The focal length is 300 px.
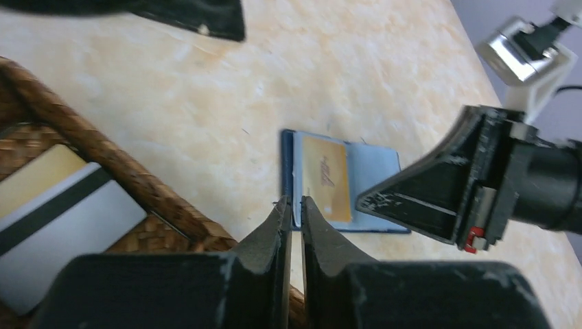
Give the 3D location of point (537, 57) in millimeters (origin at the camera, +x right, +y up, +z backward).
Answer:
(149, 66, -181)

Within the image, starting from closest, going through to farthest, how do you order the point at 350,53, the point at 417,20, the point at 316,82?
the point at 316,82 < the point at 350,53 < the point at 417,20

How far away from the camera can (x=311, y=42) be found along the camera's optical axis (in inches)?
14.87

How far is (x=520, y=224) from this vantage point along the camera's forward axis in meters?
0.451

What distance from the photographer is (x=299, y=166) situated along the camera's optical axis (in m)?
0.292

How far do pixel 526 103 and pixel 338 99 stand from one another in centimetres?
20.5

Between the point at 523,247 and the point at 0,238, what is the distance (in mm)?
579

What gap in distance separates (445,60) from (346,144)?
0.321 m

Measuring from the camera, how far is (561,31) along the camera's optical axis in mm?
175

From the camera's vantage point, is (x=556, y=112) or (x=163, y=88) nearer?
(x=163, y=88)

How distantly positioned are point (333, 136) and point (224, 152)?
13.0cm

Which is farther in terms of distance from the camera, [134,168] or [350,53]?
[350,53]

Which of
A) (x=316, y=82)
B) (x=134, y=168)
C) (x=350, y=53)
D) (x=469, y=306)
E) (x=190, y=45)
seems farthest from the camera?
(x=350, y=53)

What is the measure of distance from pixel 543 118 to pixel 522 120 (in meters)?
0.502

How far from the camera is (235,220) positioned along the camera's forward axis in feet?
0.840

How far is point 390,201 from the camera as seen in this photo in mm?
240

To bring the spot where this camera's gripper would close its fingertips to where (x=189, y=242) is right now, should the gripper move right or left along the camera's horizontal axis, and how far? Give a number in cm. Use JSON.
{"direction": "left", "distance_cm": 8.3}

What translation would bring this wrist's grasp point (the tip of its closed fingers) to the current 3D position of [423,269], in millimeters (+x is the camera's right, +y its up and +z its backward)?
(14, 8, 117)

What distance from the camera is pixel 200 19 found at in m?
0.303

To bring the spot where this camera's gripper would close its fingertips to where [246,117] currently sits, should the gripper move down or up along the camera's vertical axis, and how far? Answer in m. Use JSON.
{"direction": "up", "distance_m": 0.066}

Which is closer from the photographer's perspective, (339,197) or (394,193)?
(394,193)

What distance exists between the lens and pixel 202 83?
11.30 inches

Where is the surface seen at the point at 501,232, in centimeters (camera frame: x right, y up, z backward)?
(13.6, -4.5, -19.4)

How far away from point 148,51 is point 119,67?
0.032 metres

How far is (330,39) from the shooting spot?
397mm

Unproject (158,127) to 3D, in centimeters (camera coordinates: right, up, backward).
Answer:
(-11.8, 3.2, -25.4)

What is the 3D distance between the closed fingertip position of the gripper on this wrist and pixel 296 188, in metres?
0.133
